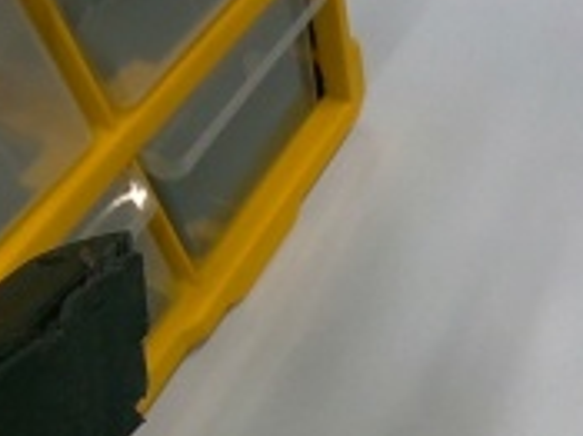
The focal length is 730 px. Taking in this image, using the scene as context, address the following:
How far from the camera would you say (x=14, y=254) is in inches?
8.60

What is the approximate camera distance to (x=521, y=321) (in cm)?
30.5

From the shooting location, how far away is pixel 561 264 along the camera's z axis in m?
0.319

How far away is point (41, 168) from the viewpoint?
22.3cm

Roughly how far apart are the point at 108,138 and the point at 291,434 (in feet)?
0.454

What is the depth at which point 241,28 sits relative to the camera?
274 millimetres

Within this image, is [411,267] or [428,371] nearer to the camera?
[428,371]

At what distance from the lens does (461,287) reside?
321 mm

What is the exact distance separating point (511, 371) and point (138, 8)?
19.9 centimetres

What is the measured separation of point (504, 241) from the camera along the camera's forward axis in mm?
331

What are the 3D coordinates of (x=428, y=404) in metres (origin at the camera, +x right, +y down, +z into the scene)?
(0.057, 0.077, 0.291)

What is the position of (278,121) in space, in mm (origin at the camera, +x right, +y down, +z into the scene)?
(-5, -44, 338)

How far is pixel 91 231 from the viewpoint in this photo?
24.0 cm

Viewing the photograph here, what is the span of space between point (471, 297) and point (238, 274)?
104 millimetres

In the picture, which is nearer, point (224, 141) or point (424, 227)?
point (224, 141)

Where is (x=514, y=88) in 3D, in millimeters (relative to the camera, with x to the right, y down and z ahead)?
(123, -71, 387)

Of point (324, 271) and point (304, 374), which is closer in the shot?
point (304, 374)

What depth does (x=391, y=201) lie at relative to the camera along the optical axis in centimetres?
35.6

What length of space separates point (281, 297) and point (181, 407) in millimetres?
65

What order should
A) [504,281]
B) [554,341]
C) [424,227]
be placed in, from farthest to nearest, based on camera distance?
1. [424,227]
2. [504,281]
3. [554,341]

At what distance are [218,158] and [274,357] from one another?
89mm

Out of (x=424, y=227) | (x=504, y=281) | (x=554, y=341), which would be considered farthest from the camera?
(x=424, y=227)

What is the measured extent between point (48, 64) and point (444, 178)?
0.206 metres
